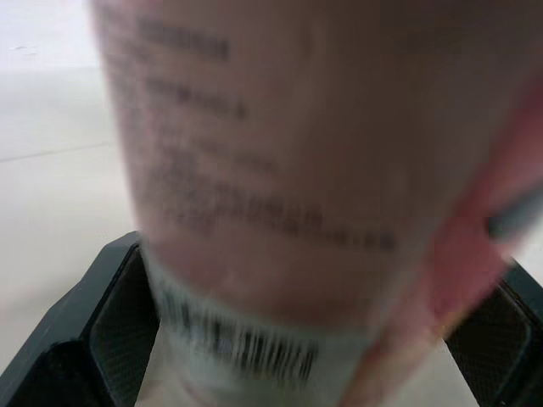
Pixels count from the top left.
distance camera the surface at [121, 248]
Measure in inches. 2.9 inches
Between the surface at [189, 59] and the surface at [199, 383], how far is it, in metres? 0.068 metres
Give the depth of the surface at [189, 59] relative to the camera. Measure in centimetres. 7.3 centimetres
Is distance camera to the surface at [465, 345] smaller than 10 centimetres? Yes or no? yes
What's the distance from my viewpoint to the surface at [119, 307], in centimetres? 6.2 centimetres
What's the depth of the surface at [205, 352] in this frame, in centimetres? 6.1 centimetres
